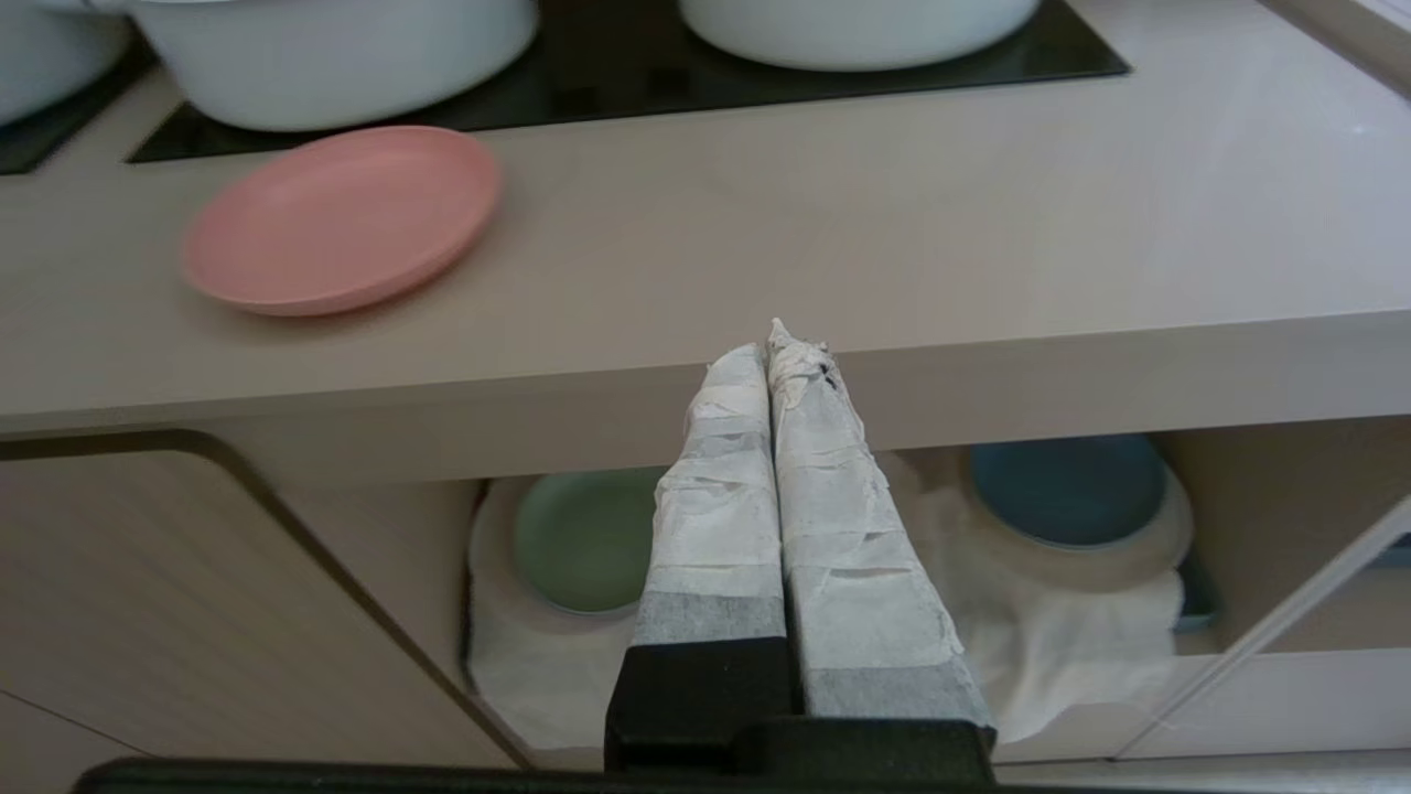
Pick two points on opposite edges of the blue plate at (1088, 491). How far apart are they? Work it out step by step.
Real size: about 18.5 cm
Endpoints: (980, 499), (1167, 486)
Apparent size = sqrt((1167 - 980)^2 + (499 - 486)^2) = 187 px
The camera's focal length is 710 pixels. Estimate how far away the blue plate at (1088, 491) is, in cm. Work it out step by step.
Depth = focal length * real size / apparent size = 710 * 18.5 / 187 = 70.2 cm
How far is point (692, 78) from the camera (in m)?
0.558
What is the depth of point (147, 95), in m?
0.625
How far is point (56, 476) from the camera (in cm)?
40.0
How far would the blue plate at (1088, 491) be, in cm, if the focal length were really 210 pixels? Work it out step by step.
Depth = focal length * real size / apparent size = 210 * 18.5 / 187 = 20.8 cm
